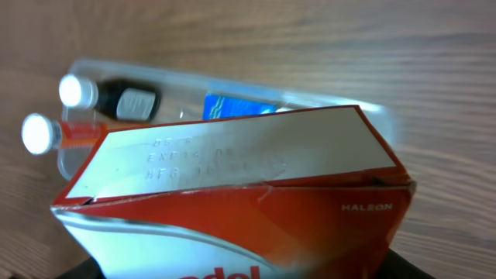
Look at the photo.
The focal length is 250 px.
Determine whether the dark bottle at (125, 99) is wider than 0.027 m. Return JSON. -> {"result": true}
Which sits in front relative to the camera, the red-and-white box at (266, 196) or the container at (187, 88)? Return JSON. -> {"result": "red-and-white box"}
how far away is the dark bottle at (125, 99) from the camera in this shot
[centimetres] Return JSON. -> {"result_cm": 29}
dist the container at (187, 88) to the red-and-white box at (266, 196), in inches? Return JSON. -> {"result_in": 12}
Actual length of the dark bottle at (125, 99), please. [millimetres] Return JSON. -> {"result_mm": 119}
